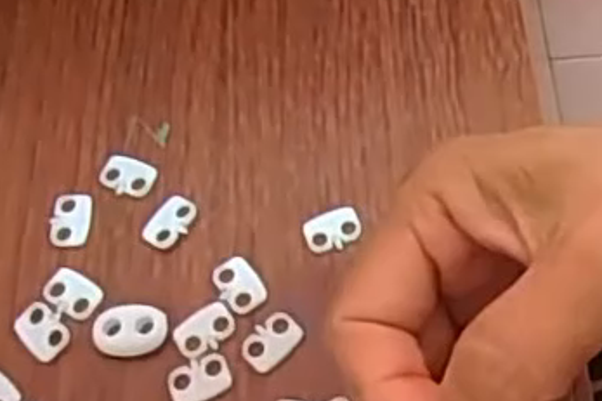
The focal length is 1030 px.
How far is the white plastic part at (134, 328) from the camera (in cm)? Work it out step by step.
Endpoints: (91, 331), (168, 331)
True span ≈ 2.4 cm
Span in the image = 168 - 91 = 77 px
Distance = focal length × true span / span in the image = 1030 × 2.4 / 77 = 32.1 cm
